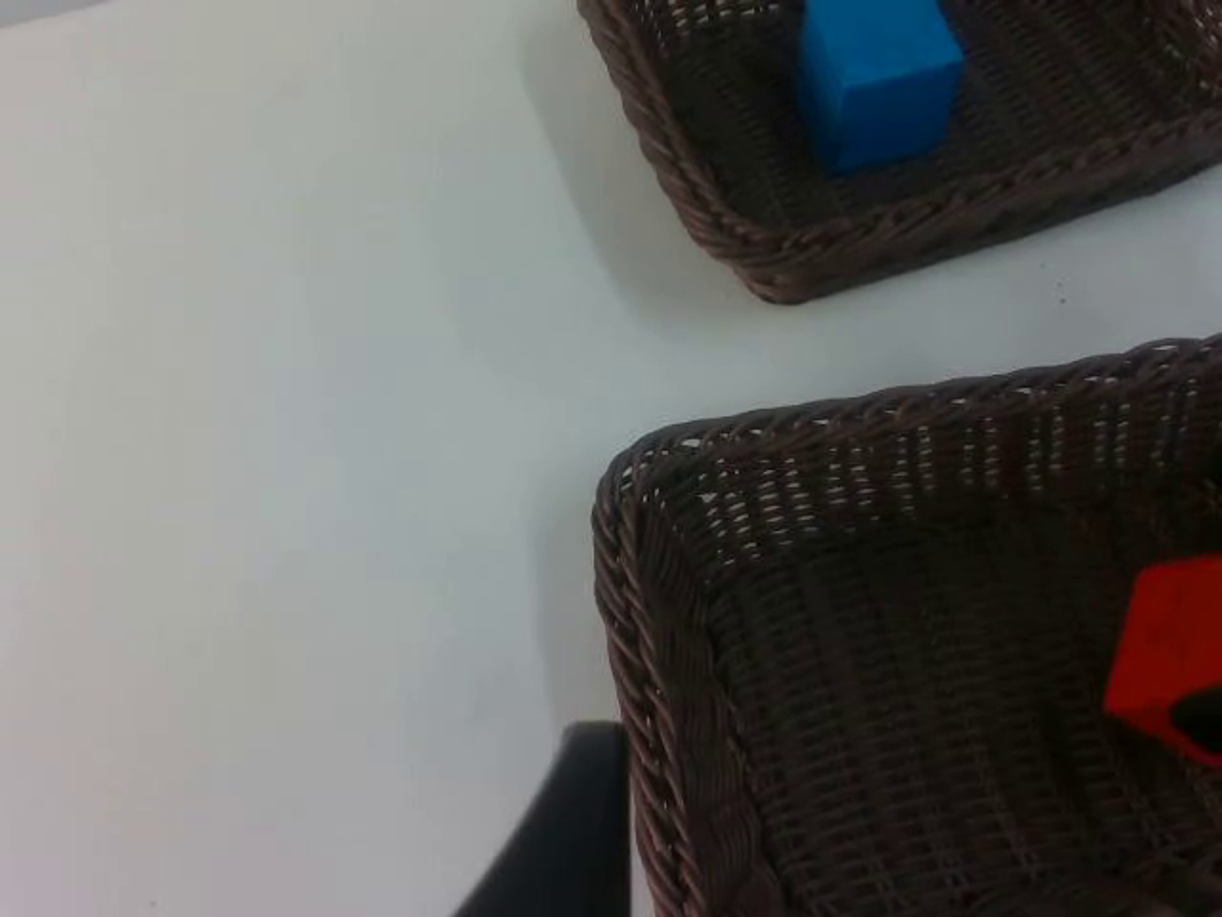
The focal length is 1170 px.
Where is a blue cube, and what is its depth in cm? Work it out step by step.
Location: (879, 79)
Opposite edges: (799, 86), (957, 86)
Apparent size = 957 - 799 = 158 px
Actual size ~ 6.5 cm
Depth = focal length * actual size / apparent size = 1170 * 6.5 / 158 = 48.1 cm
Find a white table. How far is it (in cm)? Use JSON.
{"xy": [289, 423], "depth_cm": 47.1}
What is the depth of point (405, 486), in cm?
45.6
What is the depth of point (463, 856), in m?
0.392
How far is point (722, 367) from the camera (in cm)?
47.7
